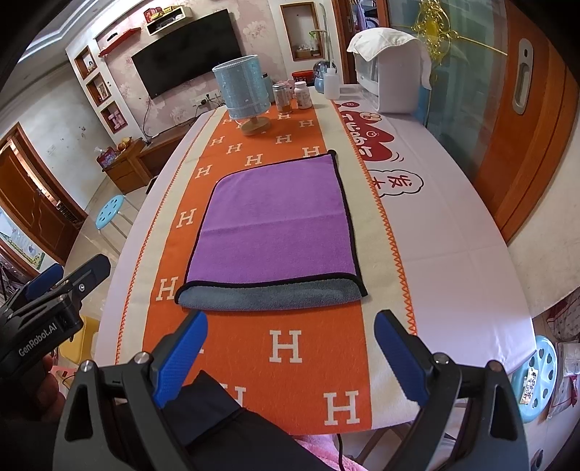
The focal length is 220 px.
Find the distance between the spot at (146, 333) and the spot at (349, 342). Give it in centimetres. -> 34.7 centimetres.
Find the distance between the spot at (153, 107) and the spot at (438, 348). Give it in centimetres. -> 291.9 centimetres.
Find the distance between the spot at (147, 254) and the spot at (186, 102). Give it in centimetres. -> 228.0 centimetres.
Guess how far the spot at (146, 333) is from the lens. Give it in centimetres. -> 32.2 centimetres.
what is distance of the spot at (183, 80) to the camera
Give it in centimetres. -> 156.6 centimetres.
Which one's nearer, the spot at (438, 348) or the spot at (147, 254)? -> The spot at (438, 348).
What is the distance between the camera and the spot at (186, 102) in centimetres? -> 182.6 centimetres.
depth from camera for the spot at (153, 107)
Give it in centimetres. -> 177.5 centimetres.
